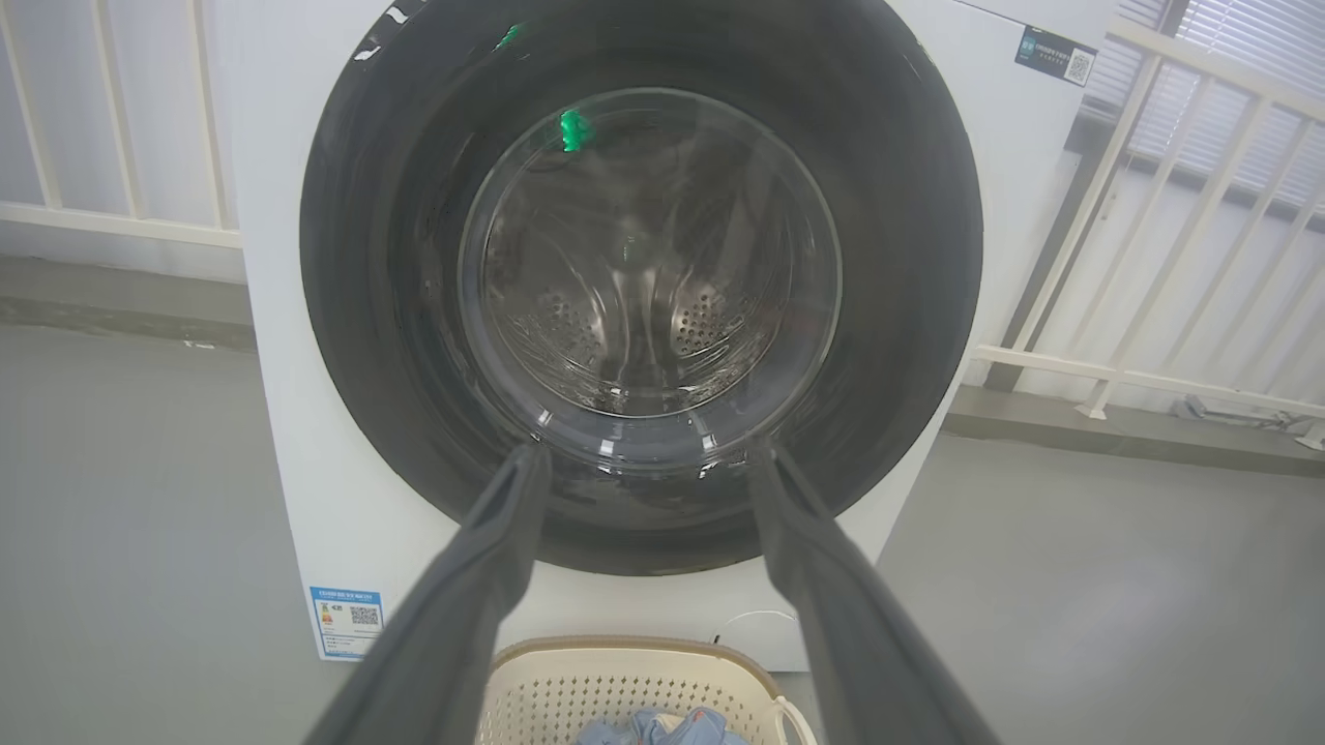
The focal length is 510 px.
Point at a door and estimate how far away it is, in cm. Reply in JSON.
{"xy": [911, 248], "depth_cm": 36.5}
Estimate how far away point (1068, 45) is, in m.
0.35
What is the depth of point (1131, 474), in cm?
141.4
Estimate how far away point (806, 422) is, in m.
0.44
